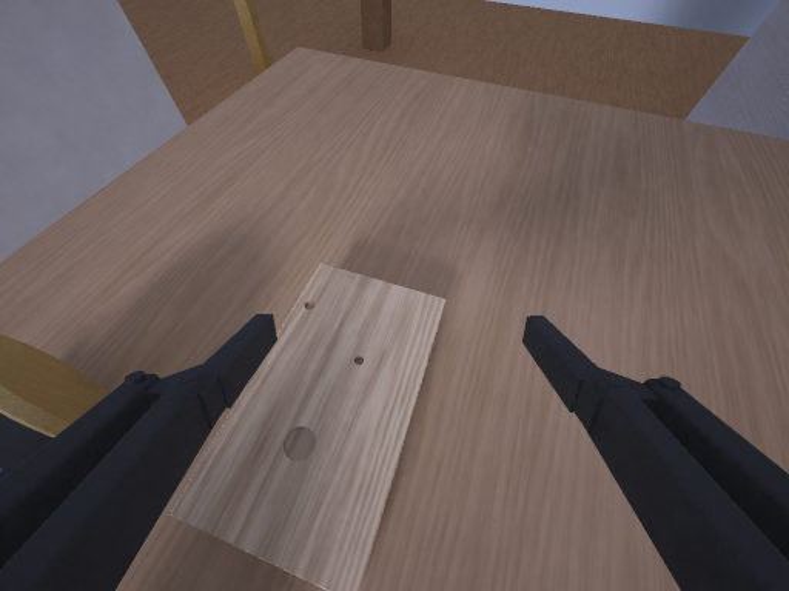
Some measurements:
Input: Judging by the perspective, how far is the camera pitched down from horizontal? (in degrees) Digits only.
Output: 58
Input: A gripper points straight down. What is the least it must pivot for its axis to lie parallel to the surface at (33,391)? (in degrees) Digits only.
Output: 0
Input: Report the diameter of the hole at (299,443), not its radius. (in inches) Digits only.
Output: 0.6
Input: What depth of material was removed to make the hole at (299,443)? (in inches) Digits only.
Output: 0.2
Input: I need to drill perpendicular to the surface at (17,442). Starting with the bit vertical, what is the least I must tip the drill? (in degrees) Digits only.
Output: 55
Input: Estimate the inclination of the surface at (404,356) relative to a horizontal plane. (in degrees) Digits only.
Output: 0
